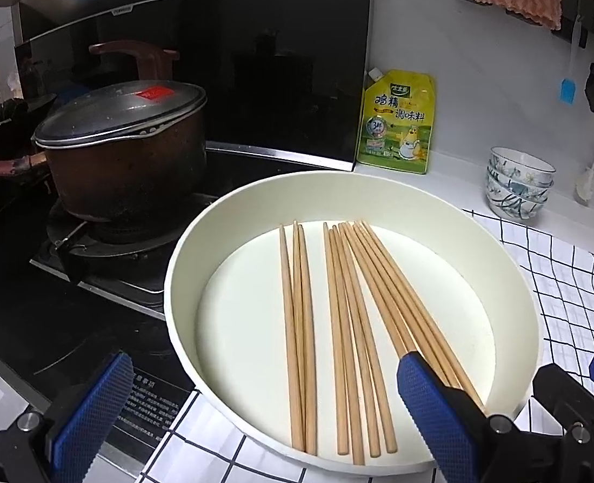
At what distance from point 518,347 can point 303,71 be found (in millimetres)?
460

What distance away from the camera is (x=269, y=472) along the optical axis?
0.582ft

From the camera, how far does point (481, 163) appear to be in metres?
0.534

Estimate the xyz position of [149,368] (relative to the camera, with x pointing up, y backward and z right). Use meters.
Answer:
(-0.102, -0.233, -0.117)

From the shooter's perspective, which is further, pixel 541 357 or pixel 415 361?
pixel 541 357

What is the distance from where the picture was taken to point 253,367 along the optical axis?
0.727ft

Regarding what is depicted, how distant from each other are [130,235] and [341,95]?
367mm

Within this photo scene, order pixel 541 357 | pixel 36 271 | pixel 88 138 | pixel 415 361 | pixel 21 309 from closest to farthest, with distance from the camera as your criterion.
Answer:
pixel 415 361
pixel 541 357
pixel 88 138
pixel 21 309
pixel 36 271

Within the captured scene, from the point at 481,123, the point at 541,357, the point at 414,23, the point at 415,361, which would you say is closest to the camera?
the point at 415,361

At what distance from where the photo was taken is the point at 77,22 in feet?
1.558

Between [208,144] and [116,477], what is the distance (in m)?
0.552

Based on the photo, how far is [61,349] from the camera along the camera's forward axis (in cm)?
23.3

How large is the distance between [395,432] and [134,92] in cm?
35.8

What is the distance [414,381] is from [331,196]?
0.886 feet

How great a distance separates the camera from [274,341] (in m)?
0.242

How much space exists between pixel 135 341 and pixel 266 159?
39.1 cm

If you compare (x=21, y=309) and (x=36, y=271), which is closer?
(x=21, y=309)

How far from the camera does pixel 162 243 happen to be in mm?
303

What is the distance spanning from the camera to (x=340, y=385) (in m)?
0.212

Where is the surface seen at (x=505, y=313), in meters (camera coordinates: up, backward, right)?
(-0.060, -0.245, 0.186)

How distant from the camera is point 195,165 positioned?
330mm

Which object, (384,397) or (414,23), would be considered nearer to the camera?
(384,397)

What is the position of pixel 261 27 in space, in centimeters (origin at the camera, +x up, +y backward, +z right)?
(33.6, -43.7, -4.7)
